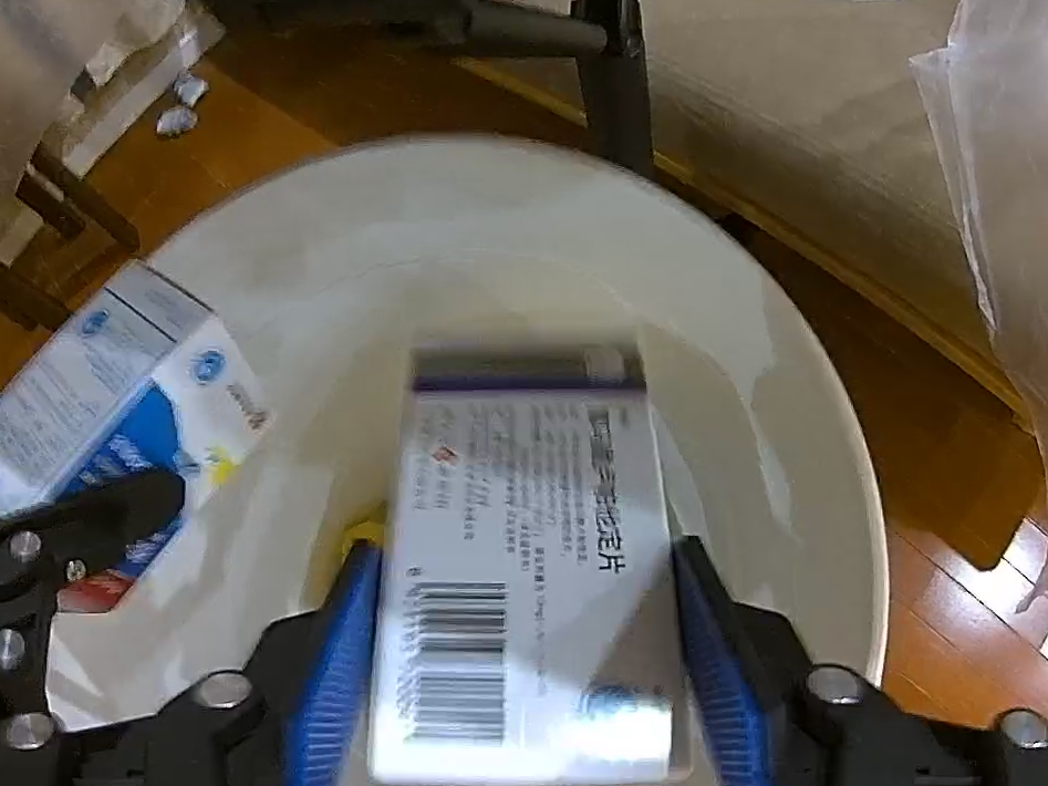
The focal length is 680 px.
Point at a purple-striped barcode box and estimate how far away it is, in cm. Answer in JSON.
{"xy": [530, 559], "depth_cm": 11.2}
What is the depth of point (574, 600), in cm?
10.8
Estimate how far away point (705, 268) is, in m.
0.183
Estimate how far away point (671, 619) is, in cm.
10.7
